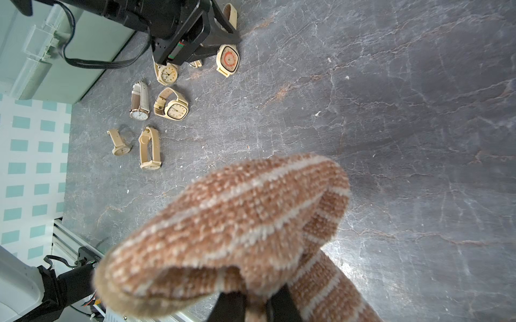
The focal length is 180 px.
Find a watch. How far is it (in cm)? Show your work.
Position in the image: (140, 111)
Edges: (139, 120), (142, 81)
Size in the image = sqrt((142 - 139)^2 + (120 - 81)^2) = 39 px
True size: about 7.4 cm
Depth = focal length * true size / size in the image = 180 * 7.4 / 39 = 34.2 cm
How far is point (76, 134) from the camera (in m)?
0.53
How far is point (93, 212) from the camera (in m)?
0.47
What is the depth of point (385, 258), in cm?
18.3
